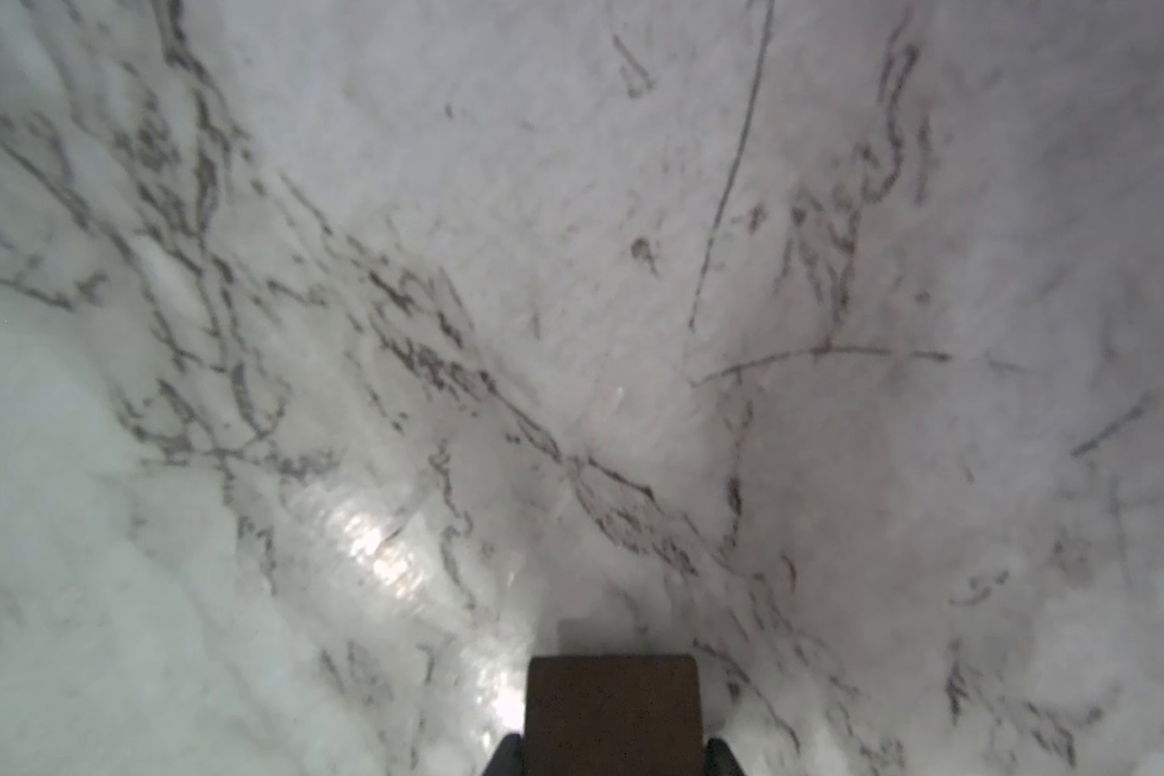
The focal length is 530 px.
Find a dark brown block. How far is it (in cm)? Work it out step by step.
Pixel: (612, 711)
Endpoints: (525, 757), (702, 756)
Apparent size = sqrt((702 - 525)^2 + (757 - 756)^2) = 177 px
True size ≈ 2.9 cm
Depth = focal length * true size / apparent size = 530 * 2.9 / 177 = 8.7 cm
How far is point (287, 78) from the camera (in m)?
0.076
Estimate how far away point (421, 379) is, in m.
0.087
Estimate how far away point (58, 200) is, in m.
0.082
